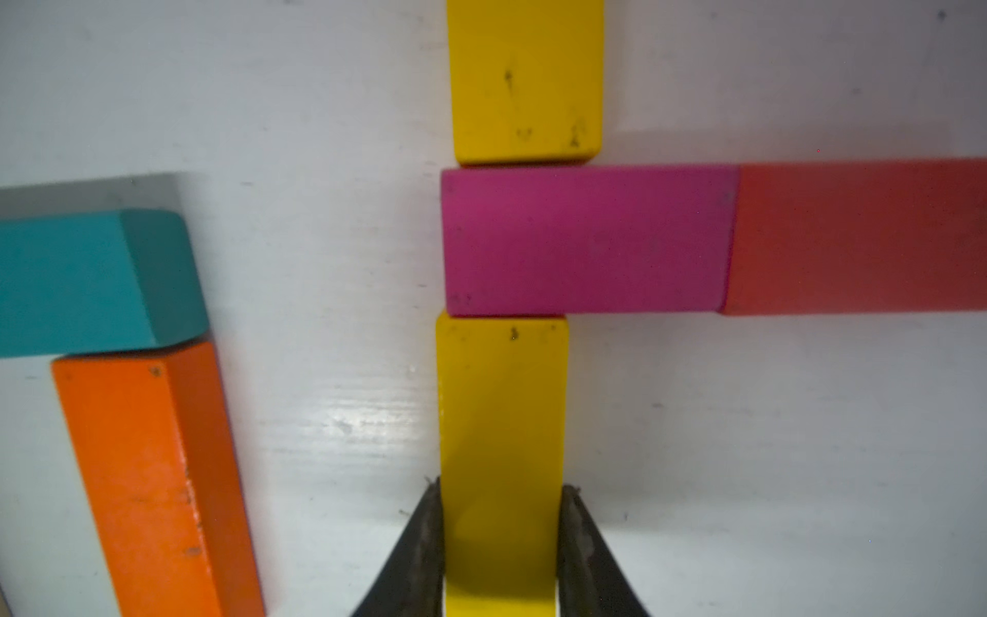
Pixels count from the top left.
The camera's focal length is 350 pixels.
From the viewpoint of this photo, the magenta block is 7 cm away.
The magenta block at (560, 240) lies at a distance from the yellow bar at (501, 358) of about 3 cm.
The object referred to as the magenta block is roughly 6 cm long.
